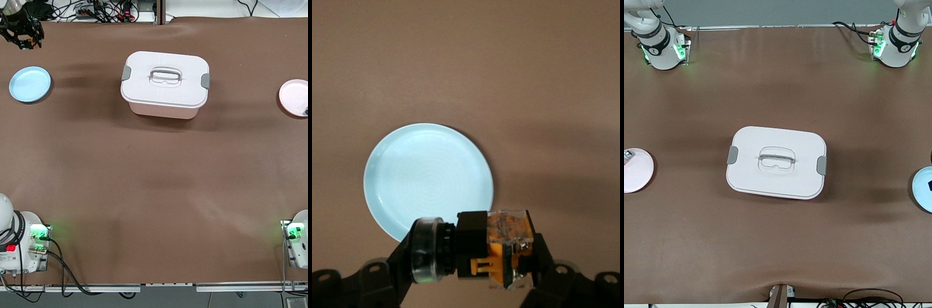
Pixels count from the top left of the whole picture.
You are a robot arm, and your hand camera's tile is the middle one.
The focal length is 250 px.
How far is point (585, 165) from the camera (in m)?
0.348
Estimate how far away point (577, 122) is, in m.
0.339
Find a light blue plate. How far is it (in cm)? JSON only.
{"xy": [424, 172], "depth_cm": 35.5}
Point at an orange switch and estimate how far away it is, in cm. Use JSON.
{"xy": [505, 241], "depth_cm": 12.3}
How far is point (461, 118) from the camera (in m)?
0.346
